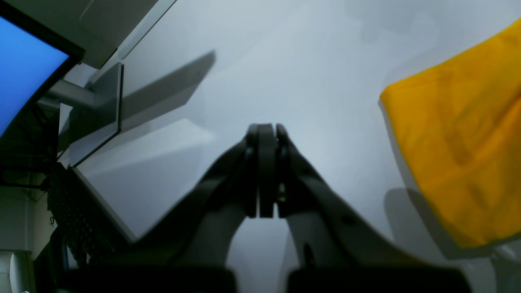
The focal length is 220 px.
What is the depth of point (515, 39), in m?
0.177
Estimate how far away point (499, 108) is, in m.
0.175
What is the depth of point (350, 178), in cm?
23.7
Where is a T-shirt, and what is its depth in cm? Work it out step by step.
Location: (459, 154)
Opposite edges: (450, 58), (516, 234)
Apparent size = √((516 - 450)² + (234 - 58)²) = 188 px
Real size ≈ 15.2 cm
Depth = focal length × real size / apparent size = 220 × 15.2 / 188 = 17.8 cm
